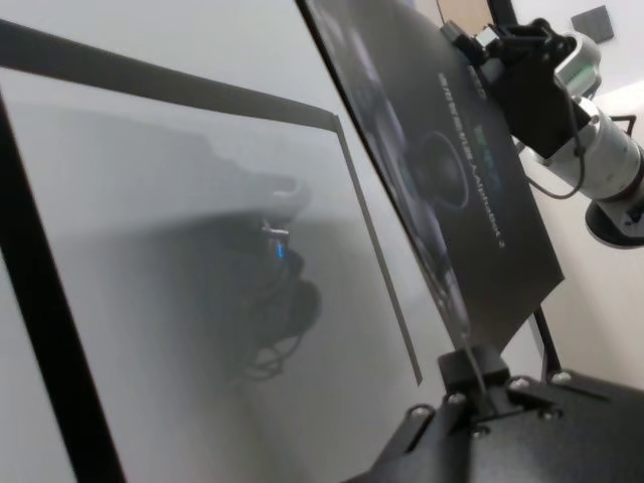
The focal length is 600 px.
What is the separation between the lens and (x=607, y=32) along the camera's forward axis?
1473mm

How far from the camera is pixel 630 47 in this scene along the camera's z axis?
1.473 m

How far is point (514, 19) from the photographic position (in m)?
1.488

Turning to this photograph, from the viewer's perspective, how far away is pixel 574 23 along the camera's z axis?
4.861 ft

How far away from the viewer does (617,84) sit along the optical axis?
4.844 feet
